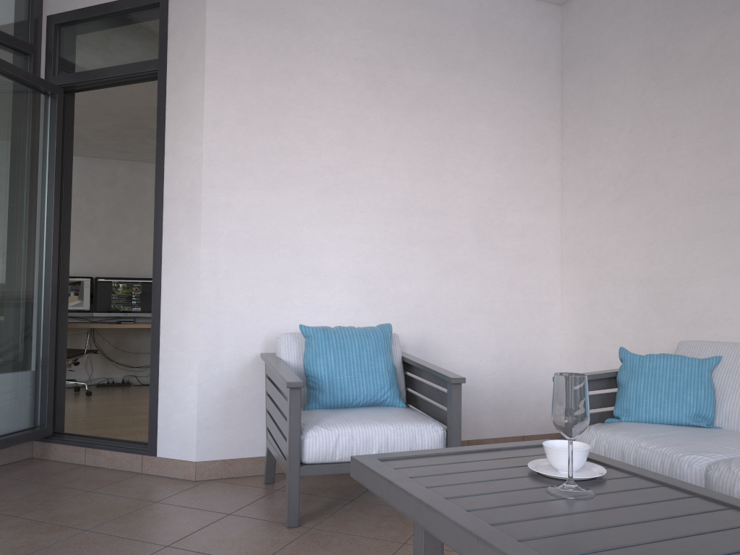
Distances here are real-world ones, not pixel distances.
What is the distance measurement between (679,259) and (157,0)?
3107mm

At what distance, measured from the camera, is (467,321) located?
153 inches

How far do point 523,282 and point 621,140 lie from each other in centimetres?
102

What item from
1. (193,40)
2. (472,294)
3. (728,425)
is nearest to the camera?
(728,425)

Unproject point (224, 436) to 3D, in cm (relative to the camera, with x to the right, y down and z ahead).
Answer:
(-76, 82, 333)

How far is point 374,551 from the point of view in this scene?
7.78 ft

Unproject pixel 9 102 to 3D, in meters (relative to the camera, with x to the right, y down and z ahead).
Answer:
(-1.91, -0.92, 3.40)

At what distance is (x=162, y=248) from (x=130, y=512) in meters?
1.33

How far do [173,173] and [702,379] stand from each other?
2738mm

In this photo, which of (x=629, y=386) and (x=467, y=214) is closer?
(x=629, y=386)

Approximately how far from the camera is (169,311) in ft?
11.1

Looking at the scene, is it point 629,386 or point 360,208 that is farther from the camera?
point 360,208

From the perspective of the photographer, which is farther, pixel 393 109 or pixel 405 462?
pixel 393 109

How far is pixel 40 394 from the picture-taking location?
3.62 m

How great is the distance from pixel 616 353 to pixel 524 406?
0.68m

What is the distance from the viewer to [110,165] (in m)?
7.67

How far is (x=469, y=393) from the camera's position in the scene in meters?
3.89

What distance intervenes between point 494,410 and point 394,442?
1.37m

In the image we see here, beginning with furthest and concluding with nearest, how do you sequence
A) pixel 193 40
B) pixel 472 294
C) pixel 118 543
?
pixel 472 294, pixel 193 40, pixel 118 543

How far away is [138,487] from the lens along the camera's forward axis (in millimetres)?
3149

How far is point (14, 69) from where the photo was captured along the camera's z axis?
3365 millimetres

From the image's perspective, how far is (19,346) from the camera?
11.4 ft

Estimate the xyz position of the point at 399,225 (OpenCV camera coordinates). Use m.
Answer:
(0.17, -0.30, 3.74)
